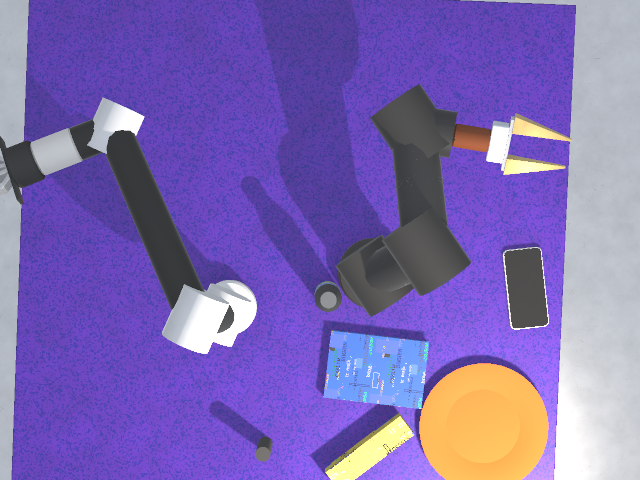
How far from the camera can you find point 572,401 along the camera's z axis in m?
2.588

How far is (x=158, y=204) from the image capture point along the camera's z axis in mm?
1631

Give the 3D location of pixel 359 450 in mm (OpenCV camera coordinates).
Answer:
(77, 411, 1886)

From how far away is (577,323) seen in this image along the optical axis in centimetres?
258.5

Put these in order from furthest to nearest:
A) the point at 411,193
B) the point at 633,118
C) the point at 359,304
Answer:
the point at 633,118 > the point at 359,304 > the point at 411,193

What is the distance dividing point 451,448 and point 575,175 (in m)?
0.978

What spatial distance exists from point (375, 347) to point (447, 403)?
0.600 feet

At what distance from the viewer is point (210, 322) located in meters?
1.539

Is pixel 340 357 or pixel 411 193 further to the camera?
pixel 340 357

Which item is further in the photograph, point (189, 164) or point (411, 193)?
point (189, 164)

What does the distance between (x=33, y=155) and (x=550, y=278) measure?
1.011m

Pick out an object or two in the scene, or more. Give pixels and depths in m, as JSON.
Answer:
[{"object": "cylinder", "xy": [264, 449], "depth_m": 1.835}, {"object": "phone", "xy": [525, 288], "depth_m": 1.910}]

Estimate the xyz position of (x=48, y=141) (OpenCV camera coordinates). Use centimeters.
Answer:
(-47.5, -17.2, 168.9)

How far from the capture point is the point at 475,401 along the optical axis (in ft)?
6.294

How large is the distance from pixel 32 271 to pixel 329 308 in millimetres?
605

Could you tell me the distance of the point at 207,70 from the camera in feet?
6.269

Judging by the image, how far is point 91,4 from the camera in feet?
6.261

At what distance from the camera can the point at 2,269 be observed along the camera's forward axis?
101.63 inches
